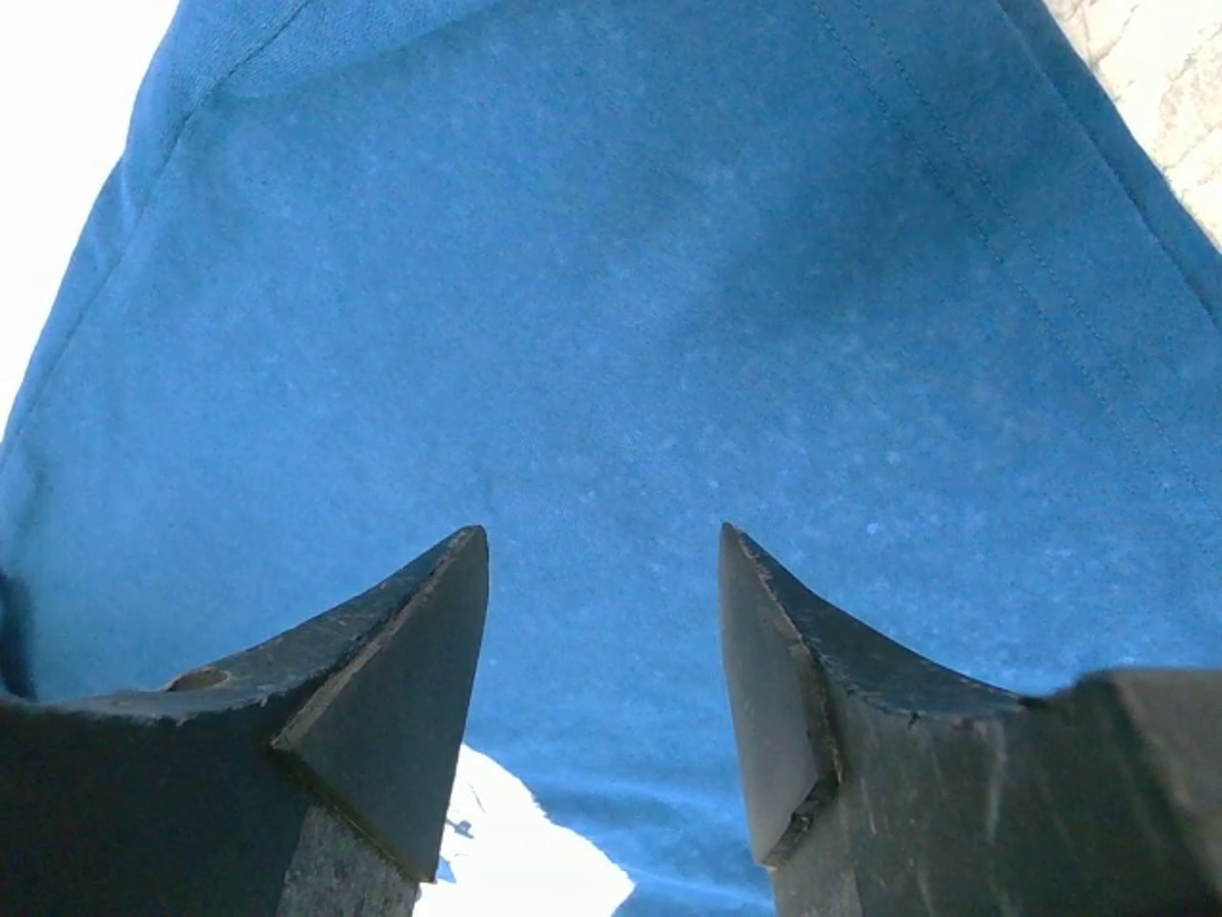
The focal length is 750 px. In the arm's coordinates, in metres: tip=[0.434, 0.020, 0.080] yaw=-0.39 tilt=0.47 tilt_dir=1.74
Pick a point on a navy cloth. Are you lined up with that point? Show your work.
Navy cloth: pixel (592, 277)
Where the gripper would land: (671, 417)
Error right in the image ≈ -0.022 m
Error up in the image ≈ 0.037 m
Image right, in the arm's axes = (cos(yaw), sin(yaw)) = (cos(-0.39), sin(-0.39)) = (0.925, -0.380)
Image up, in the arm's axes = (-sin(yaw), cos(yaw)) = (0.380, 0.925)
Move = error right × image right + error up × image up = -0.022 × (0.925, -0.380) + 0.037 × (0.380, 0.925) = (-0.006, 0.043) m
Goal = tip + move = (0.434, 0.020) + (-0.006, 0.043) = (0.428, 0.063) m
Length of the move = √((-0.006)² + 0.043²) = 0.043 m
Lined up (within 0.02 m)? 0.043 ≥ 0.02, so no
